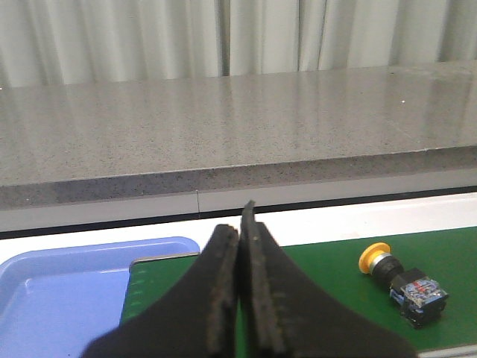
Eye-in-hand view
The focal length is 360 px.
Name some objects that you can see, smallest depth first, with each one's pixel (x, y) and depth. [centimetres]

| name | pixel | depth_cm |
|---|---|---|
| green tray | [449, 257] | 39.9 |
| blue plastic tray | [53, 303] | 46.1 |

